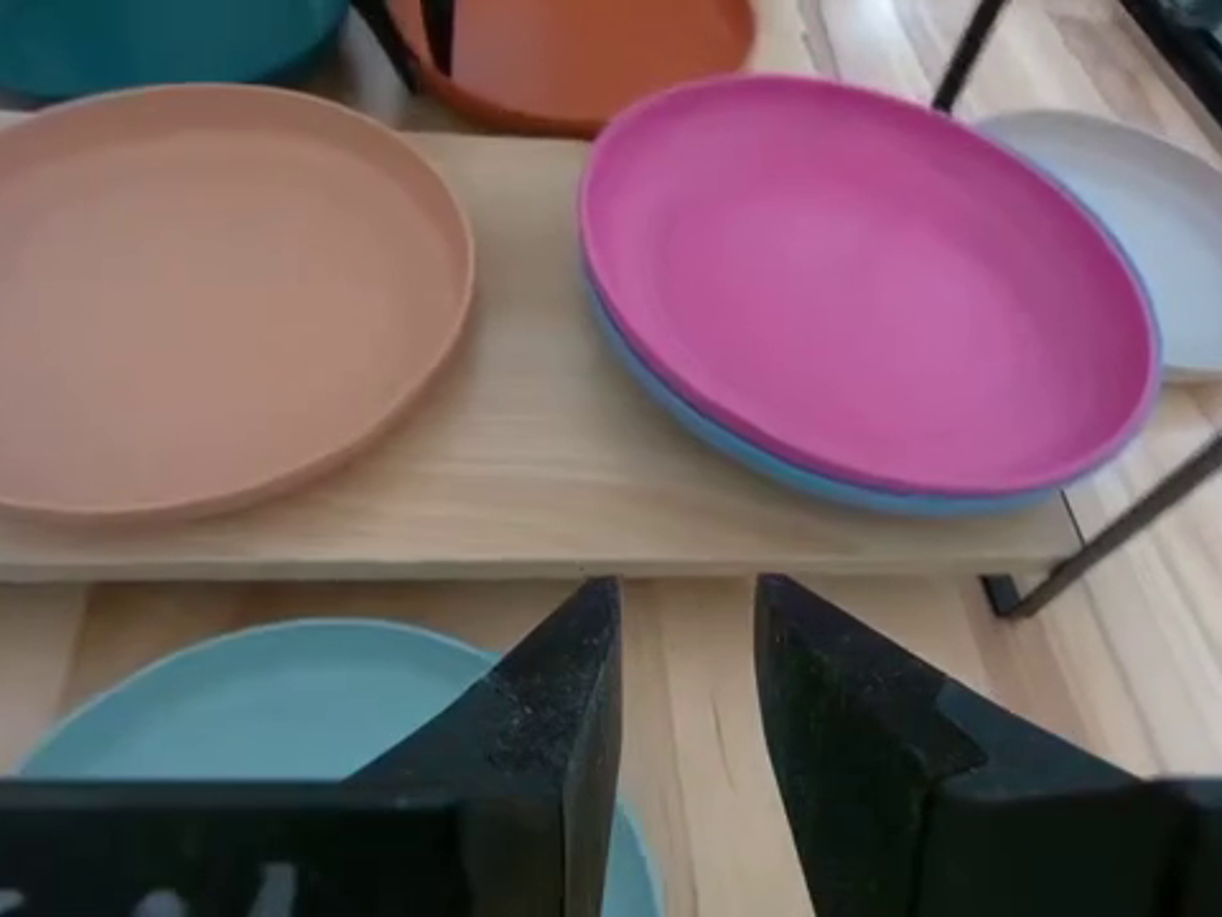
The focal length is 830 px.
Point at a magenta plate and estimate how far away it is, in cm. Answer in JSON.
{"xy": [866, 266], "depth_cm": 30.2}
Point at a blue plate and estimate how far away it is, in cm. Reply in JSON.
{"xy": [833, 487], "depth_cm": 22.7}
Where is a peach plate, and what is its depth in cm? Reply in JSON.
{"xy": [143, 284], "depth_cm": 26.9}
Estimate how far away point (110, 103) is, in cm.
29.2
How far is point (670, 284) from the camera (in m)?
0.28
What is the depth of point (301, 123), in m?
0.30
